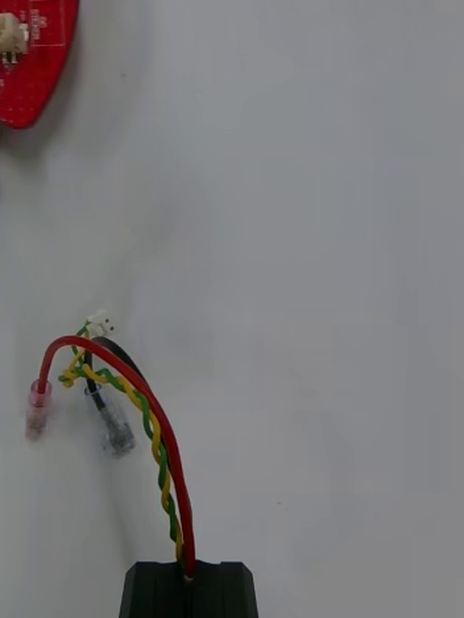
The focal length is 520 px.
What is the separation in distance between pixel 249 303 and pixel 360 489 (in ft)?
0.216

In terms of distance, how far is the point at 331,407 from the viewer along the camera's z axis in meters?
0.150

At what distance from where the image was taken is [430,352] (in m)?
0.153

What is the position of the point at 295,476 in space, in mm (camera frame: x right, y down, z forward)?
(19, 49, 152)

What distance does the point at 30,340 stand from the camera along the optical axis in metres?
0.134

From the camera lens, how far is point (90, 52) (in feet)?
0.413

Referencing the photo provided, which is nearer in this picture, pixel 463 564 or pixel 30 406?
pixel 30 406

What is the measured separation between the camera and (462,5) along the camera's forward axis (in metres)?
0.139

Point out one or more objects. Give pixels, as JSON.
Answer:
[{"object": "twisted red-and-yellow cable", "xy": [157, 443]}]

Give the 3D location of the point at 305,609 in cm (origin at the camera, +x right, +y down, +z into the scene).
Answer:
(2.3, 9.3, 16.0)

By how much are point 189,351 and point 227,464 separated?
0.035 metres

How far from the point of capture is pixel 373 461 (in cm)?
15.5

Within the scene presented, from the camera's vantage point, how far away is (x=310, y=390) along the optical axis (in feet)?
0.488

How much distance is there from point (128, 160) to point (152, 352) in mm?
50

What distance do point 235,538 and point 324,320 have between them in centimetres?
6.9

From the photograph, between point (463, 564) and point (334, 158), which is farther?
point (463, 564)

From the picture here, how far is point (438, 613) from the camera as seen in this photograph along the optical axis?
6.57 inches
